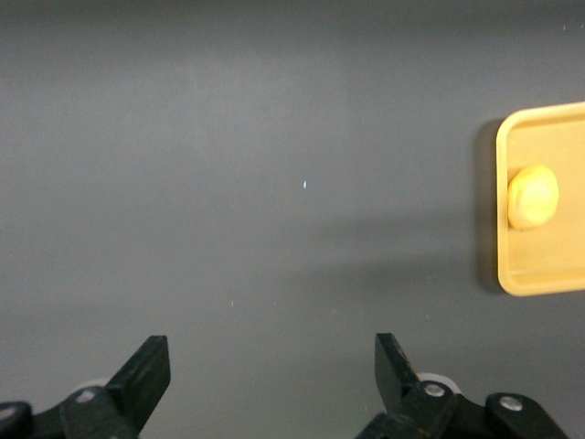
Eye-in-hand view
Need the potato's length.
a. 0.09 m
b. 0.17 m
a
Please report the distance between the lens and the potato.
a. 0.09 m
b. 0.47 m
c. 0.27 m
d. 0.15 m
b
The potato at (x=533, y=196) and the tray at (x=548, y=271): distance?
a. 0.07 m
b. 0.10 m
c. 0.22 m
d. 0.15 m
d
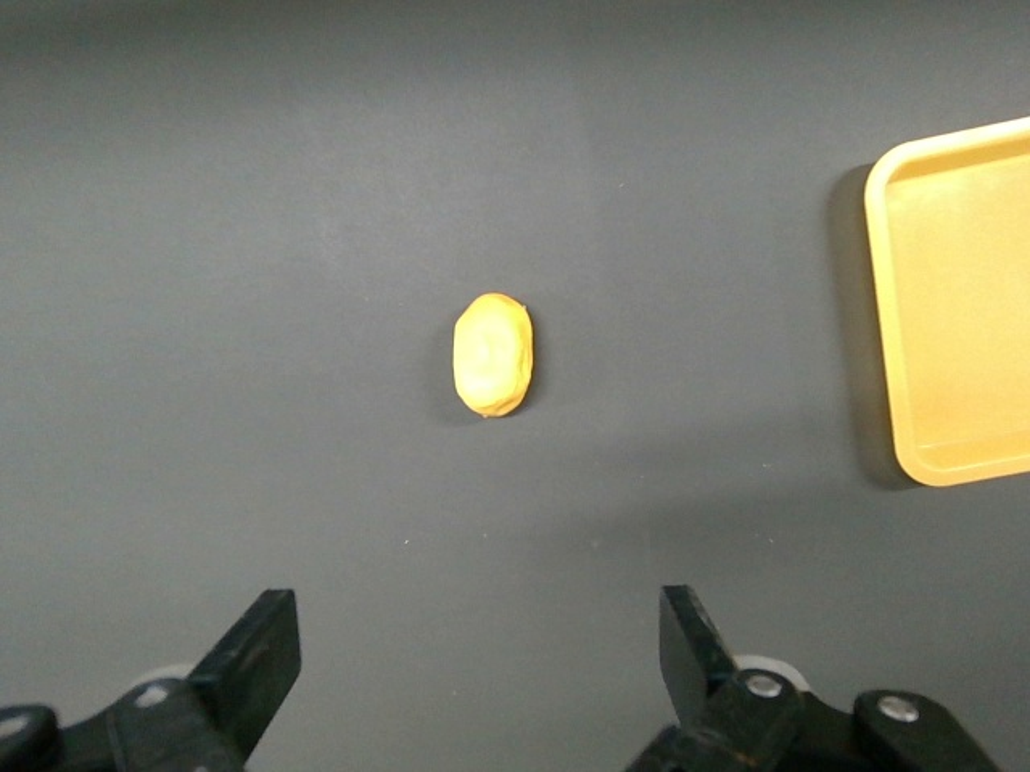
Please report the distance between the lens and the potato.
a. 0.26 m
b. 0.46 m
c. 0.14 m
b
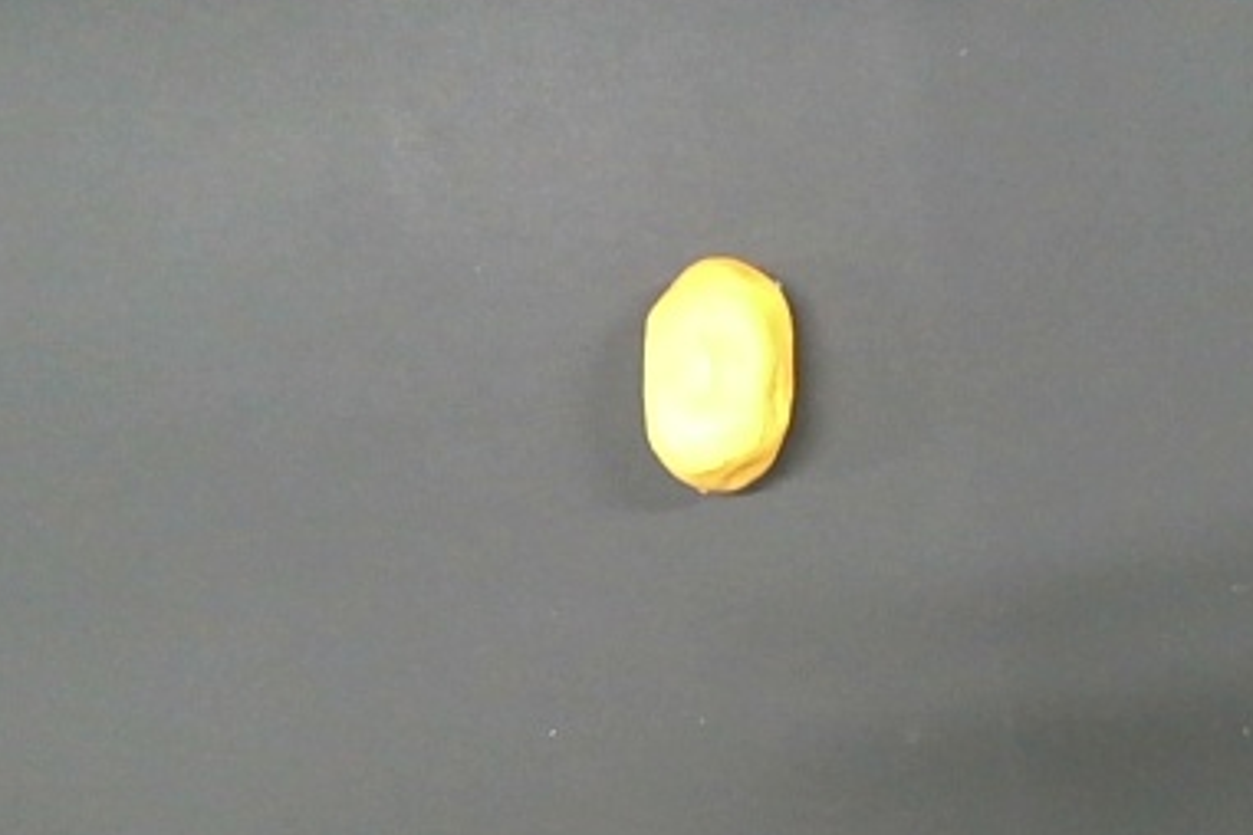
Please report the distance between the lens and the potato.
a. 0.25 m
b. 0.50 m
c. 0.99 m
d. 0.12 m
b
